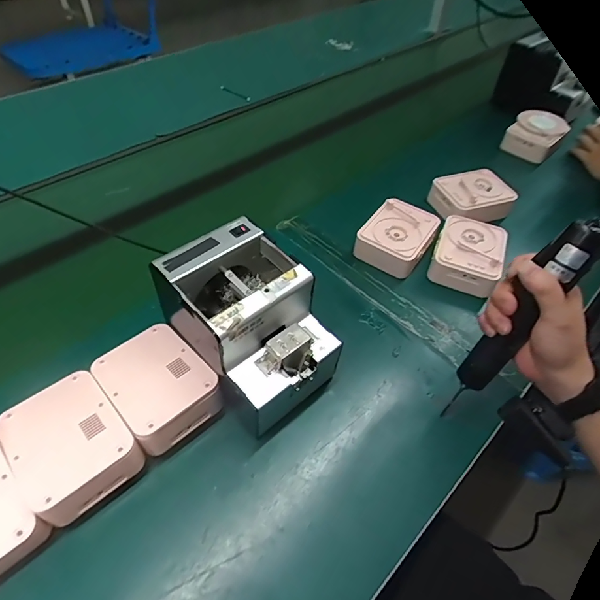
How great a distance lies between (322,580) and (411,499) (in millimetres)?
123

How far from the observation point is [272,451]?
457 millimetres

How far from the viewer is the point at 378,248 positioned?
0.622 metres

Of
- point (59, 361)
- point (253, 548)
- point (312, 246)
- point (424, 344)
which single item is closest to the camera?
point (253, 548)

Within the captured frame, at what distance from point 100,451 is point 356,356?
31.3 cm

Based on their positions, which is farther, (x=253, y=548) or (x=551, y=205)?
(x=551, y=205)

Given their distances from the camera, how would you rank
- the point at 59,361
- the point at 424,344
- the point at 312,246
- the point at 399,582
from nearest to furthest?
1. the point at 399,582
2. the point at 424,344
3. the point at 312,246
4. the point at 59,361

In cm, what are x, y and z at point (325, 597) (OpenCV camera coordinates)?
(2.4, 27.6, 38.1)

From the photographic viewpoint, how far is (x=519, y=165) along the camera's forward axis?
2.911ft

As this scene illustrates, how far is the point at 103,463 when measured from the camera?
38.4cm

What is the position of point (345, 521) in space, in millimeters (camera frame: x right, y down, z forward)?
(46, 227, 421)

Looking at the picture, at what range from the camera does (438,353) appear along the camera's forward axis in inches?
21.81

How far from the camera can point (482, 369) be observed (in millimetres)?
442

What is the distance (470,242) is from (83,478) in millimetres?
592

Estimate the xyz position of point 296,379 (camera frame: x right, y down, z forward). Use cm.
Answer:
(-0.4, 8.4, 43.5)

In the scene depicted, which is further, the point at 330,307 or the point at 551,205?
the point at 551,205

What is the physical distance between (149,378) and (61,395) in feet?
0.298

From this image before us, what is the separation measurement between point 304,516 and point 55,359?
586 millimetres

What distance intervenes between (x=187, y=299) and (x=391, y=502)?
0.302m

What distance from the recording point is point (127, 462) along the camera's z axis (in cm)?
40.5

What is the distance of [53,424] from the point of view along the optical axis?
41.2 centimetres

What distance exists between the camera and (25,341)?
2.454ft
